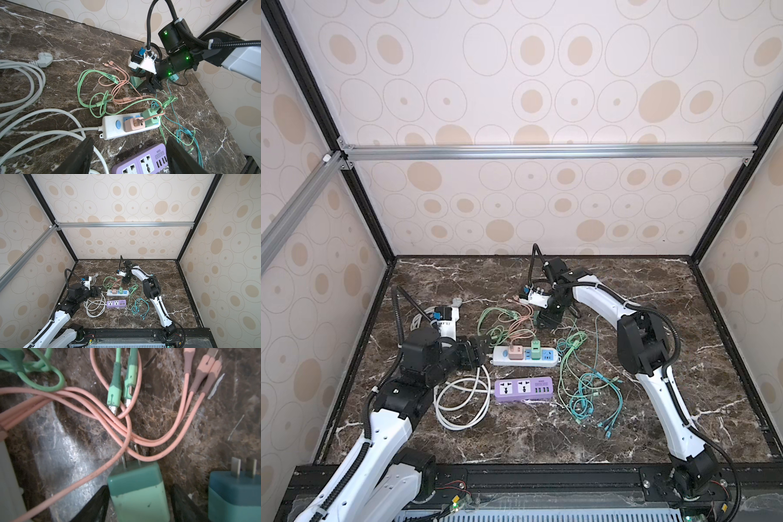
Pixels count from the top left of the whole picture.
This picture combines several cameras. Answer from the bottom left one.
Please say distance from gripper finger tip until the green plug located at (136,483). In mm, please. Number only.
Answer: 29
